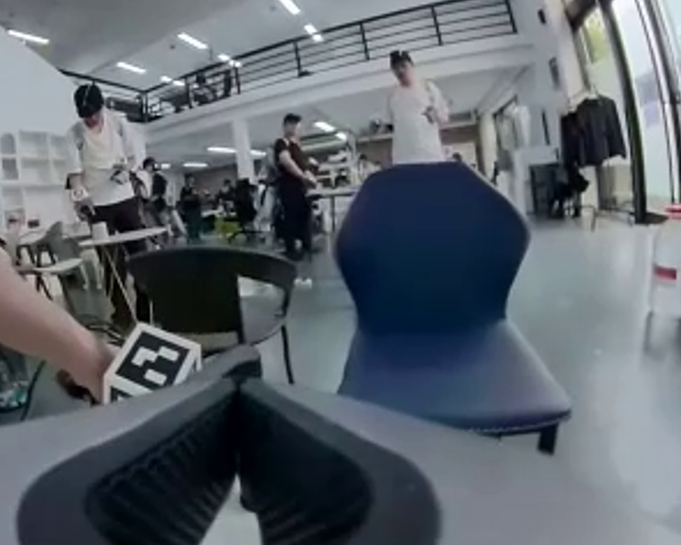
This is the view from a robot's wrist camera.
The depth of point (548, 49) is 427cm.
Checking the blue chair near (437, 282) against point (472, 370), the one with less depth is point (472, 370).
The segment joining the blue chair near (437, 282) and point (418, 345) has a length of 15cm.
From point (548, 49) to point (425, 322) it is 547cm.
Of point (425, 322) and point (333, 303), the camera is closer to point (425, 322).
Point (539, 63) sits 470cm from the camera.
